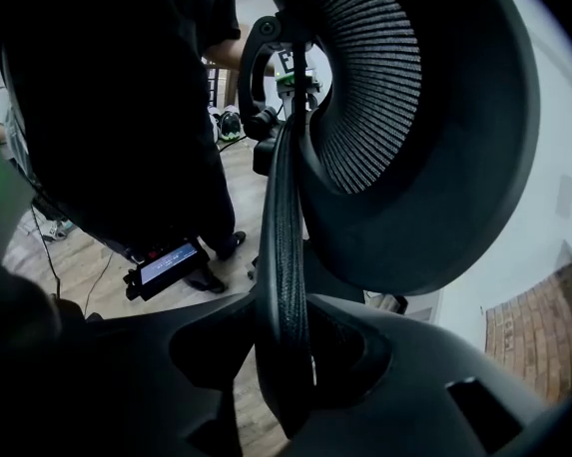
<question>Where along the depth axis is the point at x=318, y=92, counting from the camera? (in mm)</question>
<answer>~262 millimetres.</answer>
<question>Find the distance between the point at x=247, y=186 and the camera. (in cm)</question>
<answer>~161.3 centimetres.</answer>
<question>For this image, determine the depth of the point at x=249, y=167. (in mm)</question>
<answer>~1829 millimetres.</answer>
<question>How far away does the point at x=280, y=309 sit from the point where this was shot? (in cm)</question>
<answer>~7.0 centimetres.</answer>
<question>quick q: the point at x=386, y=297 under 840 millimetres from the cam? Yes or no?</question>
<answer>No.</answer>
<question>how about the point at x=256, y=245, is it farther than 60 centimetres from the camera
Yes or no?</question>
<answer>Yes.</answer>
